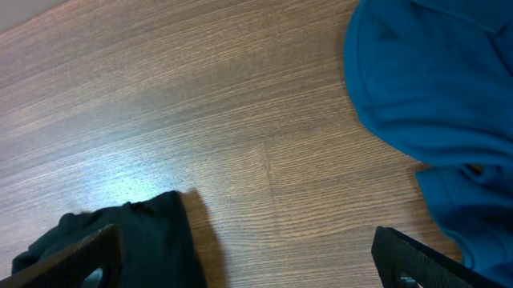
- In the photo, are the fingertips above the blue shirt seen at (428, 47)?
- no
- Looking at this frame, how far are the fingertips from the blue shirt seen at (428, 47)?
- 23.7 centimetres
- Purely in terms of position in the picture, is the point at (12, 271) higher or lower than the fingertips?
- lower
